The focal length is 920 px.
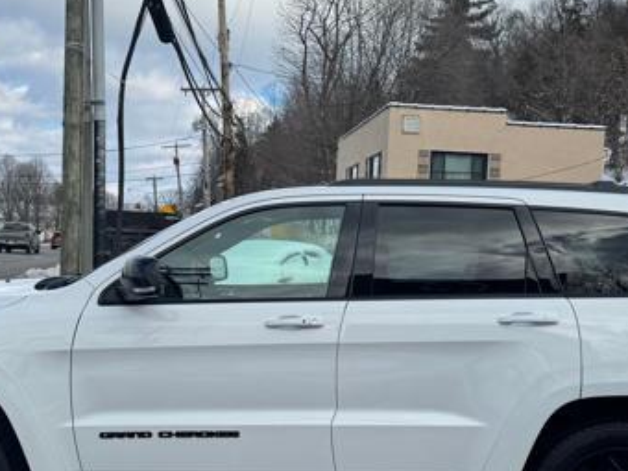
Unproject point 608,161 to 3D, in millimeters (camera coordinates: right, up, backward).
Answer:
(12976, 3221, -41161)

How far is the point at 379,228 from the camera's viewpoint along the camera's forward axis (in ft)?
13.6

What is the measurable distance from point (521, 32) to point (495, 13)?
9681mm

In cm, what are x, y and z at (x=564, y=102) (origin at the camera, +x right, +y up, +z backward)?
(1145, 605, -4298)

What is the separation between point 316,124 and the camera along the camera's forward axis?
4675 cm

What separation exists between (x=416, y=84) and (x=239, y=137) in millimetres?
10246

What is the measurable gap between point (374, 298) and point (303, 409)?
1.87 feet

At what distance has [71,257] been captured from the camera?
37.8 ft

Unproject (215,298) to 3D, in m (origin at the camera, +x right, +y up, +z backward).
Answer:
(-0.44, -0.28, -4.05)

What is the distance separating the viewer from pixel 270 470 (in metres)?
3.94

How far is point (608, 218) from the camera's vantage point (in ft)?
13.7

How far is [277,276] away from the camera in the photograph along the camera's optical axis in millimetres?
4138

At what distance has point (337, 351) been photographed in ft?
12.8

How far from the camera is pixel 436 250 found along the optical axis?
4.10m

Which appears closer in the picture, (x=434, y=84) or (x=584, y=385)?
(x=584, y=385)

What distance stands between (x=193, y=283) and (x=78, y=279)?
0.56 m

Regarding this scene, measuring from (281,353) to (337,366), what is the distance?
0.80 feet

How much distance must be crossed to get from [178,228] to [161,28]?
10.9 m

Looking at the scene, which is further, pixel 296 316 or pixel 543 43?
pixel 543 43

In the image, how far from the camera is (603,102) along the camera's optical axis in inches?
1645

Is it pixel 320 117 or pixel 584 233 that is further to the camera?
pixel 320 117
